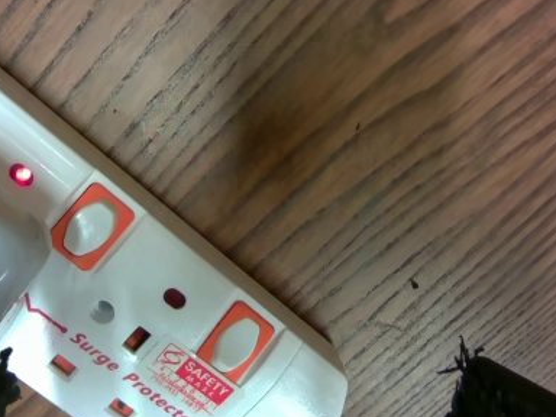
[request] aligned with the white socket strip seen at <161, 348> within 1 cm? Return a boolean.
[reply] false
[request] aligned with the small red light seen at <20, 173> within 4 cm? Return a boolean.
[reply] false
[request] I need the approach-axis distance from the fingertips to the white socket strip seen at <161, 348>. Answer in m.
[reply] about 0.04 m
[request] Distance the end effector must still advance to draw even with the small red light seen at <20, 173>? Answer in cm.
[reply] about 5 cm
